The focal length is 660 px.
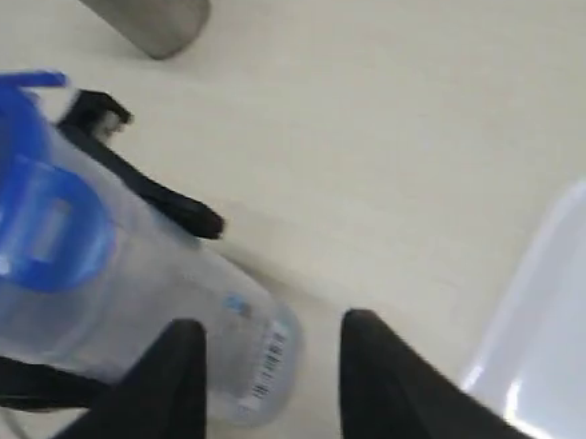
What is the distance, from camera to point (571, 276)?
286 mm

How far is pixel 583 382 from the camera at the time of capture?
0.27 m

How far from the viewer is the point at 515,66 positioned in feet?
1.13

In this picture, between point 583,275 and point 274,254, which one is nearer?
point 583,275

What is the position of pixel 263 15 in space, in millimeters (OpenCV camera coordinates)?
(-21, -143, 461)

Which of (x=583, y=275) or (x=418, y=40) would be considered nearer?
(x=583, y=275)

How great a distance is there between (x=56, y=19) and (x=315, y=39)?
30.6 cm

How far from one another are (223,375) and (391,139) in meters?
0.16

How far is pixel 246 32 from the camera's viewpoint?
1.515 ft

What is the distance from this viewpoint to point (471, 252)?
31.1 cm

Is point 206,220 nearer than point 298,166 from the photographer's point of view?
Yes

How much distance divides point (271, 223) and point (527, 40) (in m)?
0.16

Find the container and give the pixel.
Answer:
(167, 304)

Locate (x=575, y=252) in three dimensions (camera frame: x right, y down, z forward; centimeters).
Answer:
(11.9, 1.4, 28.9)

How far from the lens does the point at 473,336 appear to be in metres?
0.29

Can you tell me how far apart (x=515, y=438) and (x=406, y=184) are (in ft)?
0.90

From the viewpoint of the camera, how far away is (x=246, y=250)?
14.68 inches

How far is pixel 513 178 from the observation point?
318 millimetres
